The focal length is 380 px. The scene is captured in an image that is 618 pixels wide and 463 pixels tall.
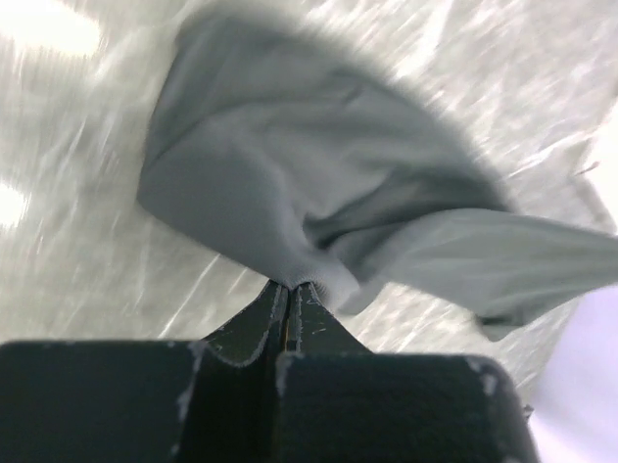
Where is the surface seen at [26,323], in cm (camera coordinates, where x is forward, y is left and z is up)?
(24.9, 18.5, -6.1)

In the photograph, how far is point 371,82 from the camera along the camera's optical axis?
0.320 metres

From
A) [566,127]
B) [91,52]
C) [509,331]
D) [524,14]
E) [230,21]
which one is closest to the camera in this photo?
[91,52]

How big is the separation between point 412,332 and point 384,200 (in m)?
0.209

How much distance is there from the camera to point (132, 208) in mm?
260

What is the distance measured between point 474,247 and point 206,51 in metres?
0.344

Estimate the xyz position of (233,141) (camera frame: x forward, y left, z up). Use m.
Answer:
(0.265, 0.052, 0.062)

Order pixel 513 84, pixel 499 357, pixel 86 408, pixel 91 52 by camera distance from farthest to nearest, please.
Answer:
pixel 499 357 → pixel 513 84 → pixel 91 52 → pixel 86 408

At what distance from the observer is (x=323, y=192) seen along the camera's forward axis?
0.320m

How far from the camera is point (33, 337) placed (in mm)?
254

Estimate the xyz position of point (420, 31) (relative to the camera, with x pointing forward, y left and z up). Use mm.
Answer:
(334, -98, 175)

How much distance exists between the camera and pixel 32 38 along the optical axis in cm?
20.4

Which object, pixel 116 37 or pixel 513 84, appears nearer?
pixel 116 37

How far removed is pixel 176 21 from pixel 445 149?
0.260 meters

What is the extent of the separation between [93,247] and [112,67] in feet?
0.378

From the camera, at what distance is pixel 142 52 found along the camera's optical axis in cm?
23.2

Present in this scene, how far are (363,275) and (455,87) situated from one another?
0.208 m

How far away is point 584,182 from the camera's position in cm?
58.7

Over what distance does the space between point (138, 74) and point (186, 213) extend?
92 millimetres

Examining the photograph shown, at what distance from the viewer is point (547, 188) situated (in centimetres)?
53.7

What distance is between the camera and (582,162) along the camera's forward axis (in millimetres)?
564

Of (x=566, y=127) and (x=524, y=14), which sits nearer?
(x=524, y=14)

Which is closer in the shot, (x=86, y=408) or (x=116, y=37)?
(x=86, y=408)
